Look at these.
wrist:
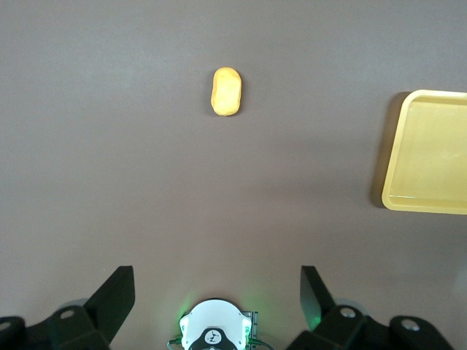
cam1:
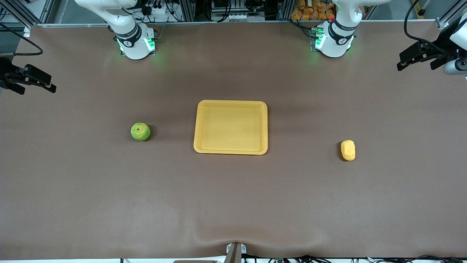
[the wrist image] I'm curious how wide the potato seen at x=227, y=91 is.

58 mm

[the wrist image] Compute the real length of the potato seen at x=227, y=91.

93 mm

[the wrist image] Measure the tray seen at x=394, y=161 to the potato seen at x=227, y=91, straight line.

388 mm

